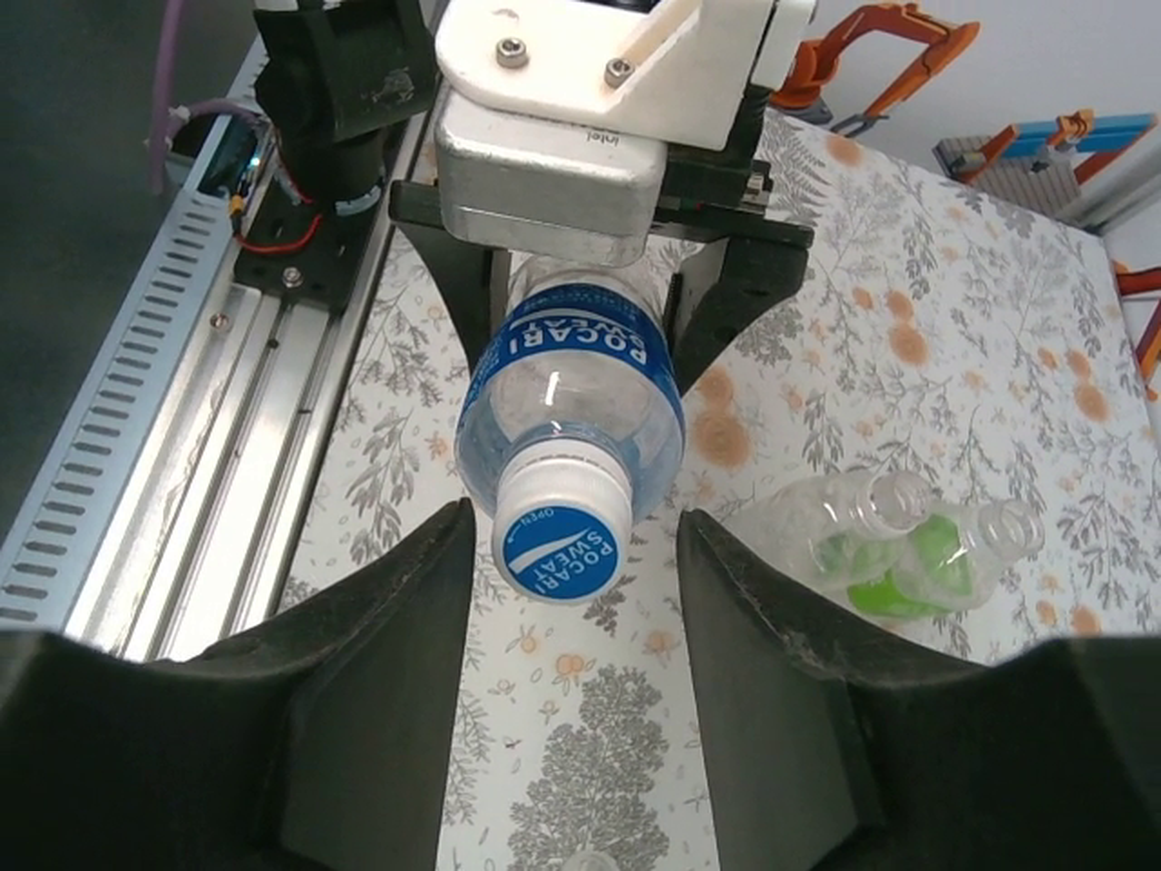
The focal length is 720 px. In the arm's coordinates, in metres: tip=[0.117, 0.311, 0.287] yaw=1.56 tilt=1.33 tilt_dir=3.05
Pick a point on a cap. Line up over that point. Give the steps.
Cap: at (559, 547)
Spot straight below the gripper: (575, 524)
Error right in the image ≈ -0.002 m
Error up in the image ≈ -0.003 m
Image right, in the arm's axes = (cos(yaw), sin(yaw)) = (cos(1.56), sin(1.56)) = (0.011, 1.000)
Image up, in the arm's axes = (-sin(yaw), cos(yaw)) = (-1.000, 0.011)
Move = error right · image right + error up · image up = -0.002 · (0.011, 1.000) + (-0.003) · (-1.000, 0.011) = (0.003, -0.002) m
Target = tip + move = (0.117, 0.311) + (0.003, -0.002) = (0.120, 0.309) m
Distance to move = √(0.003² + (-0.002)²) = 0.004 m
Already lined up (within 0.02 m)? 0.004 < 0.02, so yes
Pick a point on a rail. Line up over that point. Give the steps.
Rail: at (202, 363)
Spot straight below the gripper: (575, 524)
Error right in the image ≈ -0.143 m
Error up in the image ≈ 0.170 m
Image right, in the arm's axes = (cos(yaw), sin(yaw)) = (cos(1.56), sin(1.56)) = (0.011, 1.000)
Image up, in the arm's axes = (-sin(yaw), cos(yaw)) = (-1.000, 0.011)
Move = error right · image right + error up · image up = -0.143 · (0.011, 1.000) + 0.170 · (-1.000, 0.011) = (-0.172, -0.141) m
Target = tip + move = (0.117, 0.311) + (-0.172, -0.141) = (-0.055, 0.170) m
Distance to move = √((-0.172)² + (-0.141)²) = 0.222 m
Already lined up (within 0.02 m)? 0.222 ≥ 0.02, so no
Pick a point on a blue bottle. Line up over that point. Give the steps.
Blue bottle: at (577, 372)
Spot straight below the gripper: (575, 524)
Error right in the image ≈ 0.003 m
Error up in the image ≈ 0.041 m
Image right, in the arm's axes = (cos(yaw), sin(yaw)) = (cos(1.56), sin(1.56)) = (0.011, 1.000)
Image up, in the arm's axes = (-sin(yaw), cos(yaw)) = (-1.000, 0.011)
Move = error right · image right + error up · image up = 0.003 · (0.011, 1.000) + 0.041 · (-1.000, 0.011) = (-0.041, 0.003) m
Target = tip + move = (0.117, 0.311) + (-0.041, 0.003) = (0.076, 0.314) m
Distance to move = √((-0.041)² + 0.003²) = 0.041 m
Already lined up (within 0.02 m)? 0.041 ≥ 0.02, so no
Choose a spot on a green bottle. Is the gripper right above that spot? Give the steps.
Green bottle: at (933, 559)
Spot straight below the gripper: (575, 524)
Error right in the image ≈ 0.248 m
Error up in the image ≈ 0.056 m (as if seen from straight overhead; perspective puts the point's pixel below the landing spot)
Image right, in the arm's axes = (cos(yaw), sin(yaw)) = (cos(1.56), sin(1.56)) = (0.011, 1.000)
Image up, in the arm's axes = (-sin(yaw), cos(yaw)) = (-1.000, 0.011)
Move = error right · image right + error up · image up = 0.248 · (0.011, 1.000) + 0.056 · (-1.000, 0.011) = (-0.053, 0.249) m
Target = tip + move = (0.117, 0.311) + (-0.053, 0.249) = (0.064, 0.560) m
Distance to move = √((-0.053)² + 0.249²) = 0.255 m
Lined up (within 0.02 m)? 0.255 ≥ 0.02, so no
